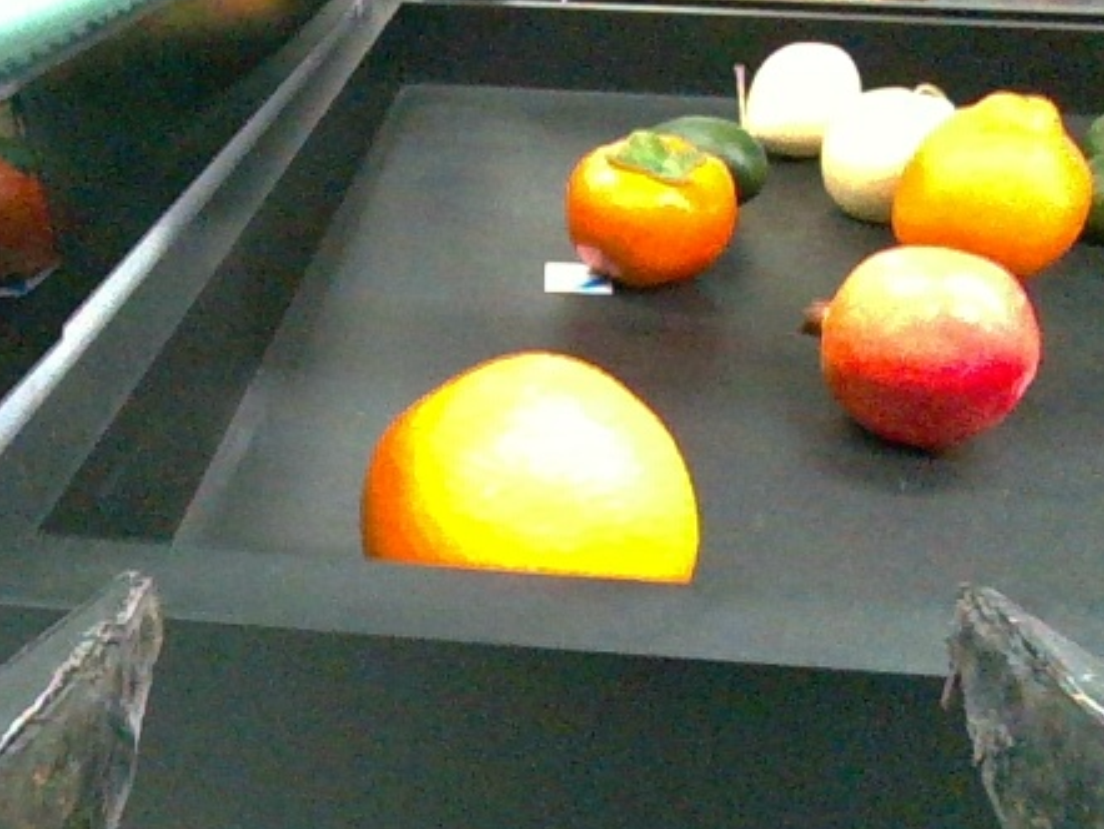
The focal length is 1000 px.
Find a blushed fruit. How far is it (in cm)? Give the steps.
Position in the image: (528, 473)
Edge pixels: (376, 451), (690, 474)
Size in pixels = sqrt((690 - 376)^2 + (474 - 451)^2) = 315 px
True size: about 8.7 cm
Distance = focal length * true size / size in pixels = 1000 * 8.7 / 315 = 27.6 cm
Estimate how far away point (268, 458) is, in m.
0.387
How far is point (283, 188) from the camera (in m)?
0.476
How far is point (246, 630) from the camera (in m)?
0.209
